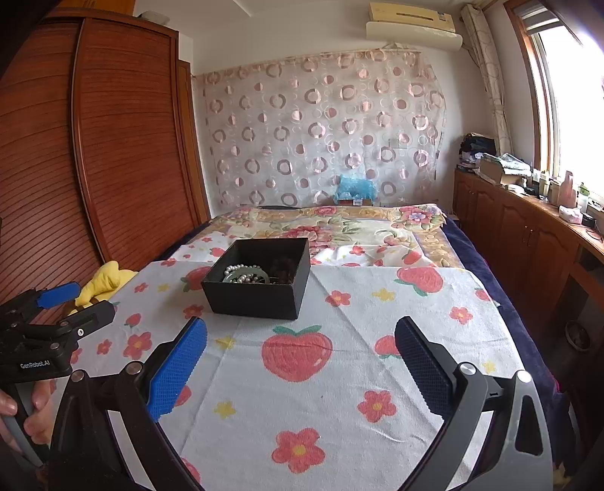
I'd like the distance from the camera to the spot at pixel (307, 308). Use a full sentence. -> The camera is separated from the spot at pixel (307, 308) by 30.8 centimetres.
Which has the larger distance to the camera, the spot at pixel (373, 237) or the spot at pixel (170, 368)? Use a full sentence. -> Out of the spot at pixel (373, 237) and the spot at pixel (170, 368), the one further from the camera is the spot at pixel (373, 237).
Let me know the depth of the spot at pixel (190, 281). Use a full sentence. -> The distance between the lens and the spot at pixel (190, 281) is 39.6 centimetres.
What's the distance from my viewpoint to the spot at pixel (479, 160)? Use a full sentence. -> The z-distance from the camera to the spot at pixel (479, 160) is 136.7 centimetres.
